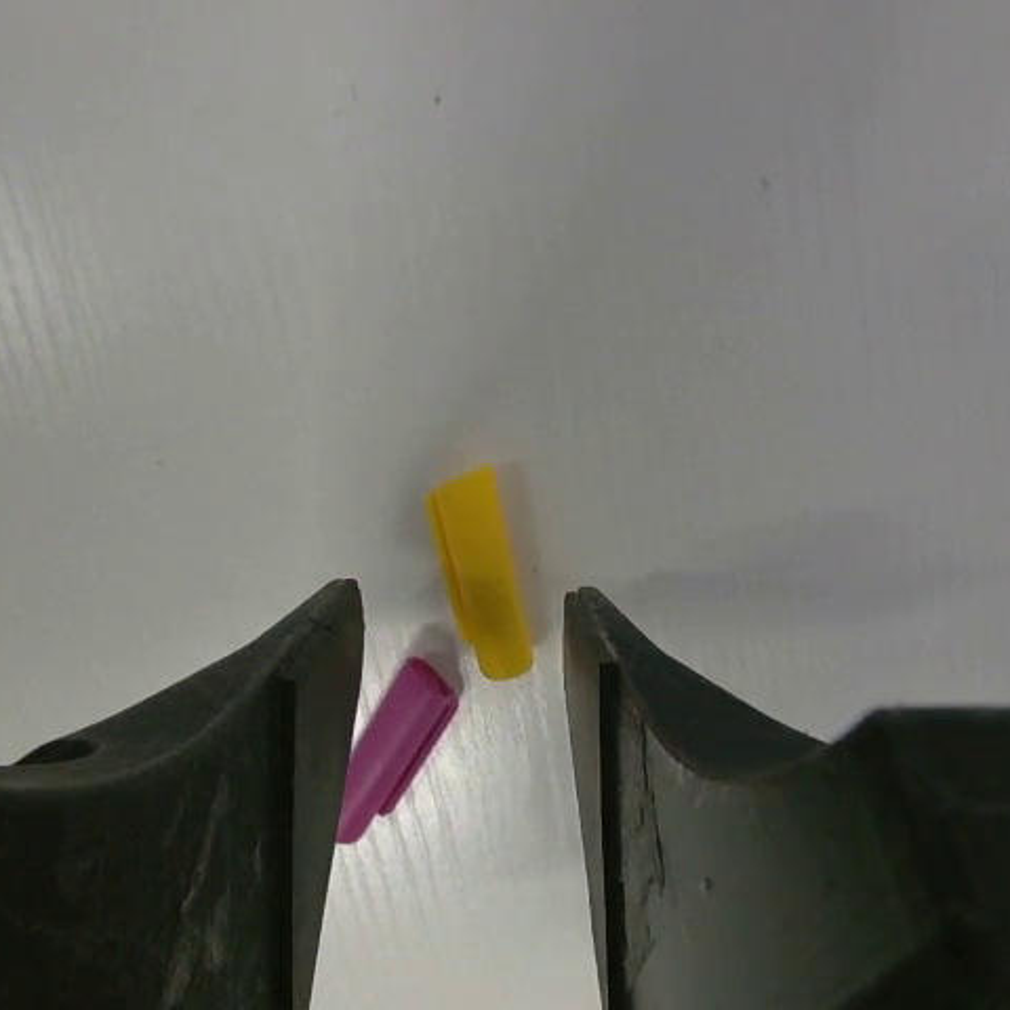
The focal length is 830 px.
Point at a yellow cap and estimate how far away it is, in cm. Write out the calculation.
Location: (472, 546)
Endpoints: (458, 478), (501, 678)
Span in the image = sqrt((501 - 458)^2 + (678 - 478)^2) = 205 px
Physical span ≈ 4.0 cm
Depth = focal length * physical span / span in the image = 830 * 4.0 / 205 = 16.2 cm
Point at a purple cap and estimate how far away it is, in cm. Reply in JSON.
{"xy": [417, 710], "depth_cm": 16.3}
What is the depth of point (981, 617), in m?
0.162
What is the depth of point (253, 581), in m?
0.169
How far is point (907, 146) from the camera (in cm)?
14.5
